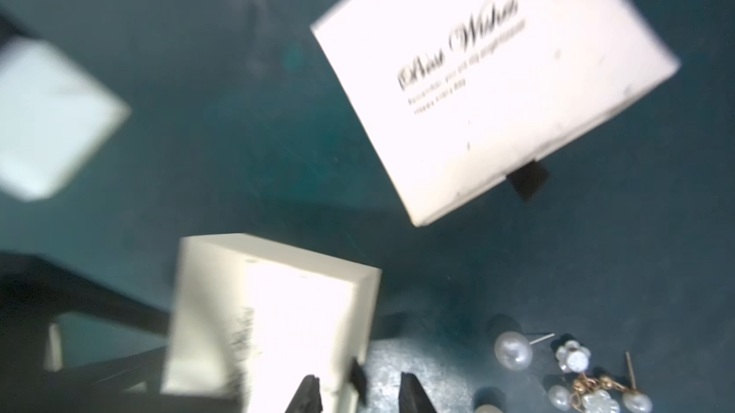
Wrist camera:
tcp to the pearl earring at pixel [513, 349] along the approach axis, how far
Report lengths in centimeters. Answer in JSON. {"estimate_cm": 2}
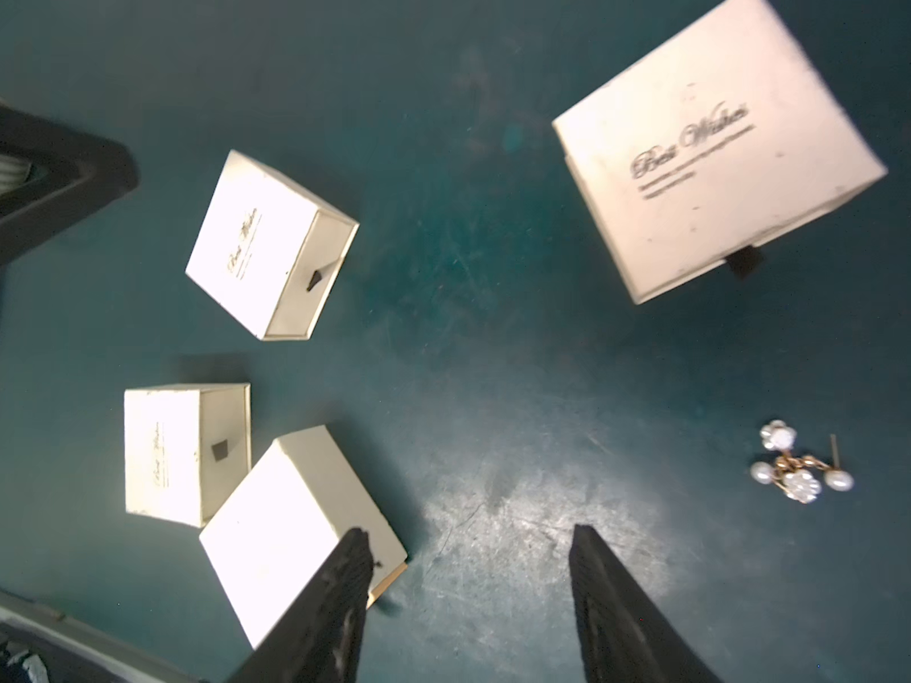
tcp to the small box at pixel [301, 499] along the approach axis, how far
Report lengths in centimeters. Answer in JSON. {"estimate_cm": 8}
